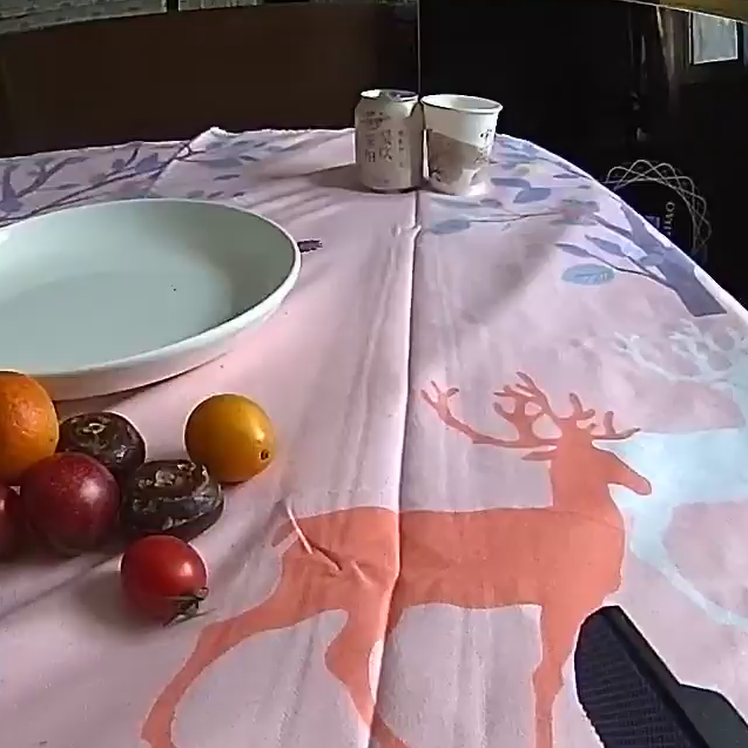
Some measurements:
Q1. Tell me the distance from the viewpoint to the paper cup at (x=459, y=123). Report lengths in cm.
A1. That's 59.3 centimeters.

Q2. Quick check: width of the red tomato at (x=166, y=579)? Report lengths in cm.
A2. Close to 3.0 centimeters.

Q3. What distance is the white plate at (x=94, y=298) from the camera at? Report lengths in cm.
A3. The camera is 46.0 centimeters from the white plate at (x=94, y=298).

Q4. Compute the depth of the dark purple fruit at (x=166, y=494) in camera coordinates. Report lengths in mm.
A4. I'd say 274 millimeters.

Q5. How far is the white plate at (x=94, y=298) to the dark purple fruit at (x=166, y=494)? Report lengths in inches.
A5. approx 9.0 inches

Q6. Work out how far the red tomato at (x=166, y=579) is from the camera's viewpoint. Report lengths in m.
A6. Depth: 0.239 meters.

